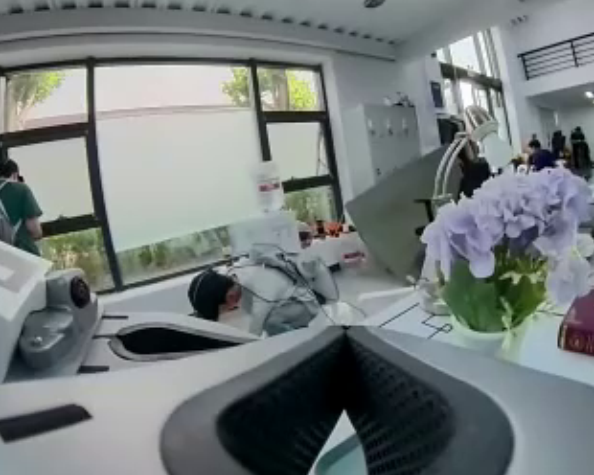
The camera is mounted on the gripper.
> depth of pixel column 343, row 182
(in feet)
11.5
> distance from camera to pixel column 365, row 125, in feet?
9.1
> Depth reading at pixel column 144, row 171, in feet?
9.2
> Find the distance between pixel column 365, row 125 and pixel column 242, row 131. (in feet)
4.5
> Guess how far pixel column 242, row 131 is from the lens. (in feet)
10.4
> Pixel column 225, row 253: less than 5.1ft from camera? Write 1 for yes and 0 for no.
0
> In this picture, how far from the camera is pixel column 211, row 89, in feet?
9.7
